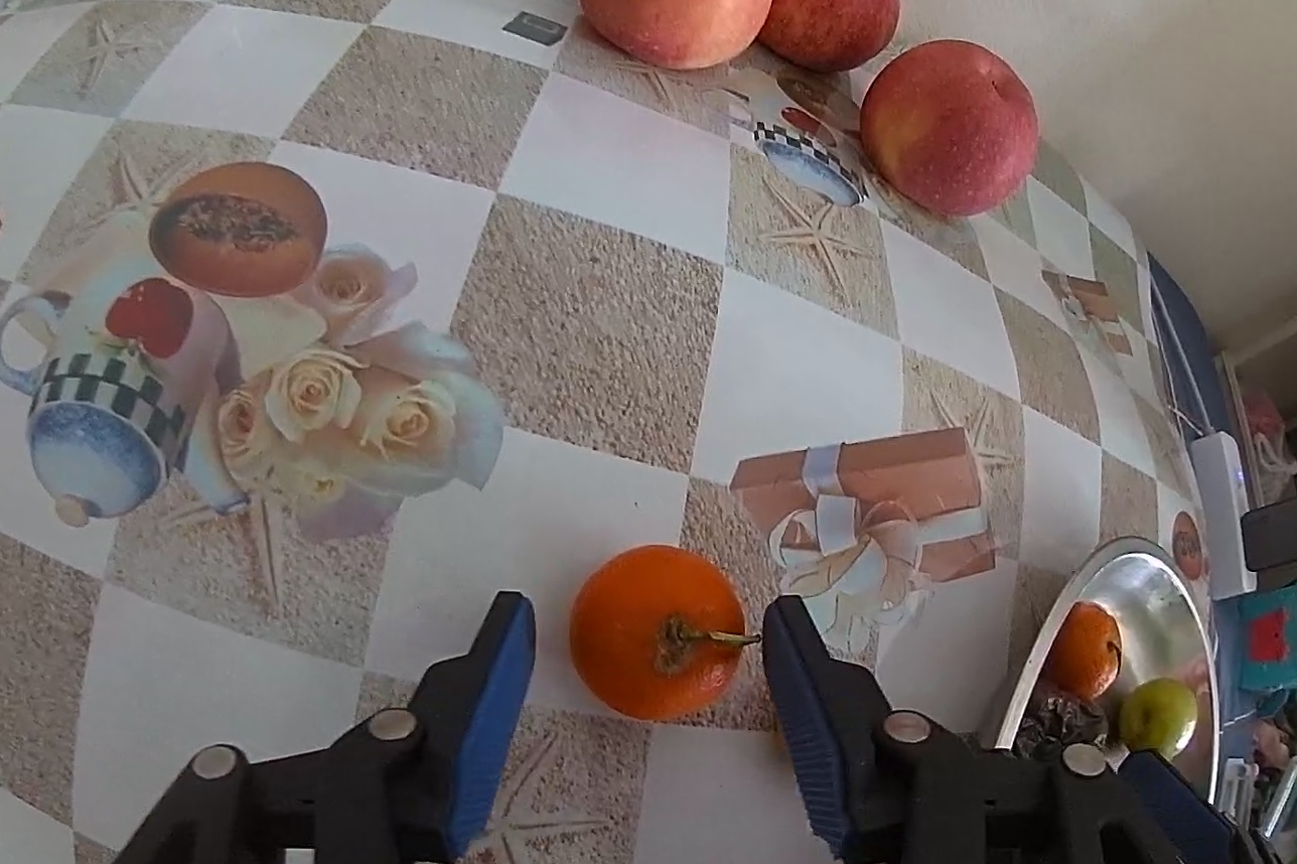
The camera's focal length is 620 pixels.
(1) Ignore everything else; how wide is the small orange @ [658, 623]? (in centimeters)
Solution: Around 3.4 cm.
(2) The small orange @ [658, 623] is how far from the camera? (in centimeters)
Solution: Around 10.8 cm.
